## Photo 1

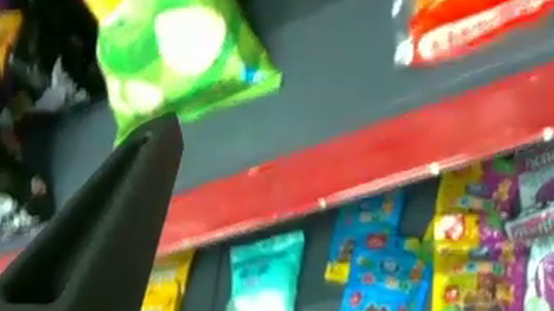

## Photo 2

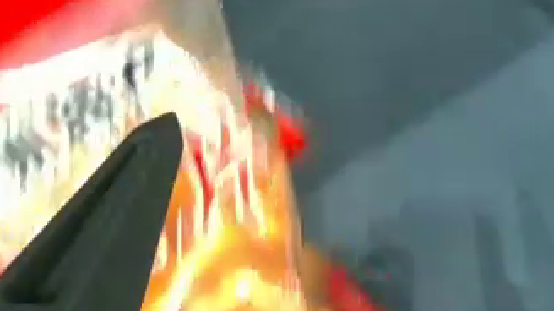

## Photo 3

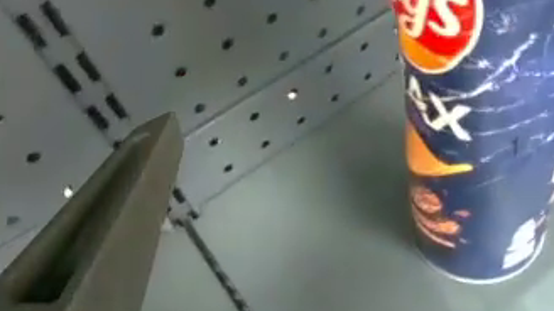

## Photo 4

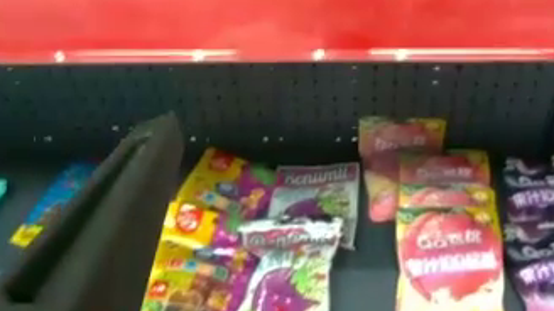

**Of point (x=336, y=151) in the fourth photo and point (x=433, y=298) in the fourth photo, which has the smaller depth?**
Point (x=433, y=298) in the fourth photo is nearer the lens.

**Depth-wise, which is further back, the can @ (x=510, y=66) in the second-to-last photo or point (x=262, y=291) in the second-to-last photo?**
Point (x=262, y=291) in the second-to-last photo is further away.

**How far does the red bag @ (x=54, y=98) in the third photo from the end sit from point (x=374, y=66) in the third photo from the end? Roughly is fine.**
approx 182 mm

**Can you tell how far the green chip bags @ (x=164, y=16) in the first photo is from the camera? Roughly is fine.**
Around 410 mm.

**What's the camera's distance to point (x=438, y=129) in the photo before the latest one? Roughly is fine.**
The depth is 175 mm.

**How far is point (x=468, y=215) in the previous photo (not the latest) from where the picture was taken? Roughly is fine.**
It's about 205 mm away.

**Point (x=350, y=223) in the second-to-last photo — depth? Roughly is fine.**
I'd say 290 mm.

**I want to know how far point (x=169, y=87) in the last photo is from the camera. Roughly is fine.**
It's about 689 mm away.

